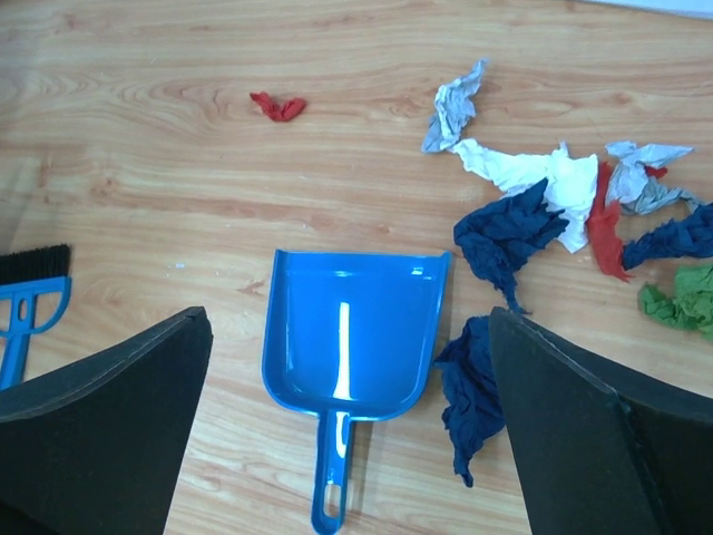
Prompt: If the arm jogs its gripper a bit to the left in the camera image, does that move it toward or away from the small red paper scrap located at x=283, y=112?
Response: toward

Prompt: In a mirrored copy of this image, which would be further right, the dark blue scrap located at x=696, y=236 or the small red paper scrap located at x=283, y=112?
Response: the small red paper scrap

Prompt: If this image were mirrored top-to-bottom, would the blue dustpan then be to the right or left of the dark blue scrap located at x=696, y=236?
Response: left

